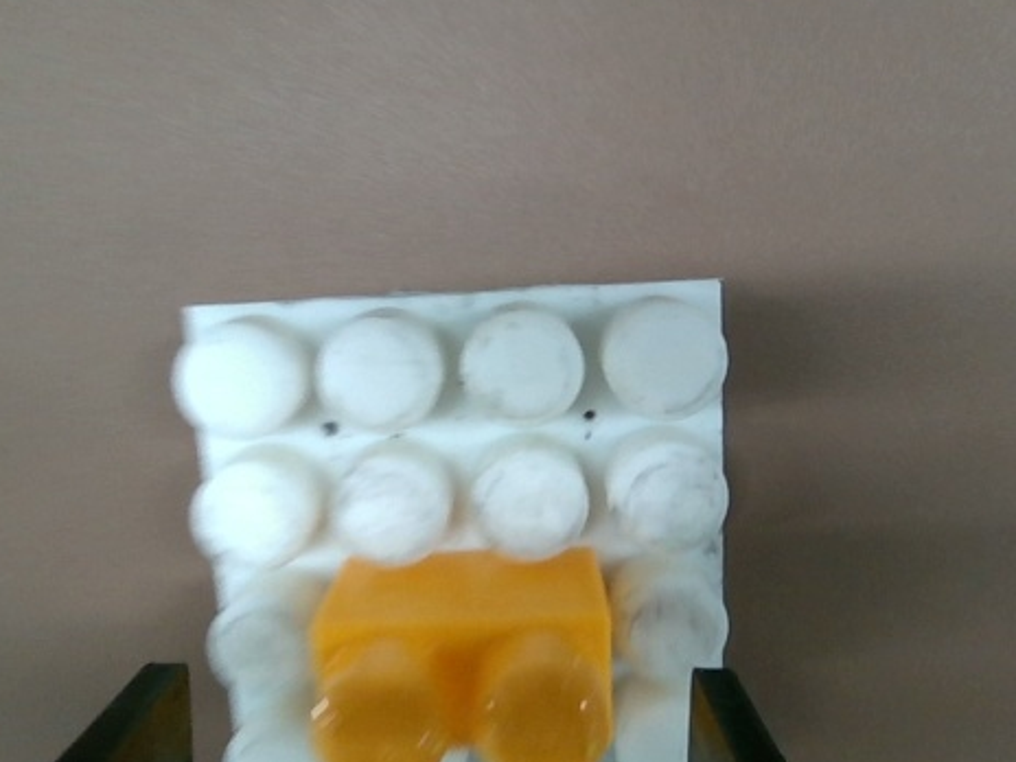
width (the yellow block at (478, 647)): 61 millimeters
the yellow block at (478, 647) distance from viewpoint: 179 millimeters
